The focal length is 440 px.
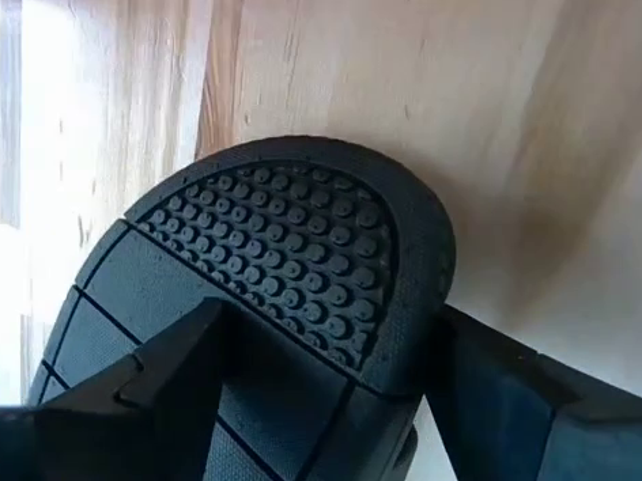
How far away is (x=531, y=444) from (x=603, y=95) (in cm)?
7.5

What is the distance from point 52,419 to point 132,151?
130 mm

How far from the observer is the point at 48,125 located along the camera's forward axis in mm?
161

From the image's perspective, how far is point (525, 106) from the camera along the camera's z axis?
10.4 cm

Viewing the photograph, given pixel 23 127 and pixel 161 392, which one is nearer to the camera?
pixel 161 392

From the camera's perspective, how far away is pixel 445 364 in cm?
9.0

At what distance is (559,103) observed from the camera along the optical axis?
0.10 meters

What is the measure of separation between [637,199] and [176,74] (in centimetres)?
12.7

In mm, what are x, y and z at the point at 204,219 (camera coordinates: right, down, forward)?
(-29, -5, 109)

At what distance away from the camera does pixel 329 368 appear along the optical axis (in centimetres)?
8.7

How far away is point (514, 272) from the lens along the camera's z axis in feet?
0.37

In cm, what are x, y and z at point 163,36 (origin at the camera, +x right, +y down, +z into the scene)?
(-4.9, -6.4, 13.4)

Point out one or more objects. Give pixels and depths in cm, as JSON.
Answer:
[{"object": "upturned black rubber slide", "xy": [278, 273], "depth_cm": 9.8}]

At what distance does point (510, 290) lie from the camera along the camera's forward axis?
11.3 centimetres

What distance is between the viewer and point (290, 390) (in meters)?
0.09

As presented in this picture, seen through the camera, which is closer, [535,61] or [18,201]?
[535,61]

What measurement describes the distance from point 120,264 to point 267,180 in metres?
0.05
